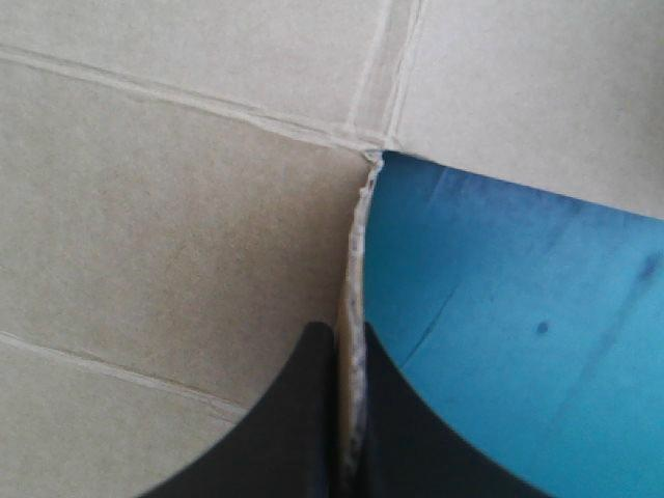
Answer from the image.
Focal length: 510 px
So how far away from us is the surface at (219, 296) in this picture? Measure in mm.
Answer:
Approx. 178 millimetres.
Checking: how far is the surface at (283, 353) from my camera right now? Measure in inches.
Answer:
Approx. 7.1 inches.
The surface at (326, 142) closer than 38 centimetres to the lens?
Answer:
Yes.
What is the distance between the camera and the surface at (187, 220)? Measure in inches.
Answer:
Approx. 6.9 inches.
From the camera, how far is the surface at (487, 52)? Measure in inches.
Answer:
Approx. 6.2 inches.
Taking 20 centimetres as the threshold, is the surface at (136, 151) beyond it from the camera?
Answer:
No.
